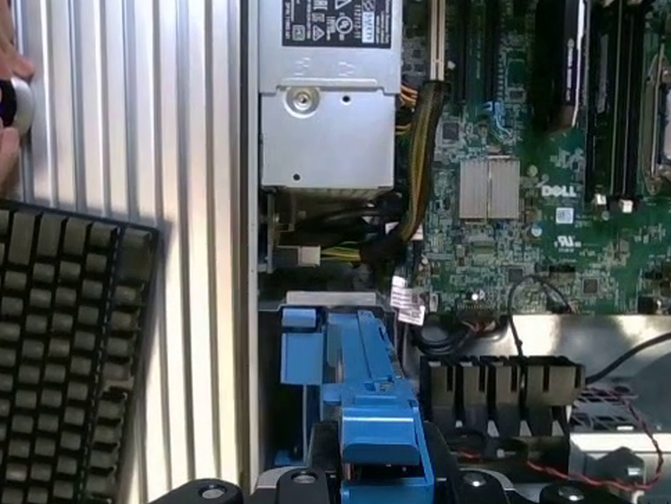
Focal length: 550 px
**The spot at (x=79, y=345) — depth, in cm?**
39.4 centimetres

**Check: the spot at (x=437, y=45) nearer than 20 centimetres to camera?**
no

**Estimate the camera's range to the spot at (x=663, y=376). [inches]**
14.1 inches

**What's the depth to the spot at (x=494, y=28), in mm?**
402 millimetres

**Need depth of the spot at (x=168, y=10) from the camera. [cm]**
42.1 centimetres

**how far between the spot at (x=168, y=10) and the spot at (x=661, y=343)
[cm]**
46.1 centimetres

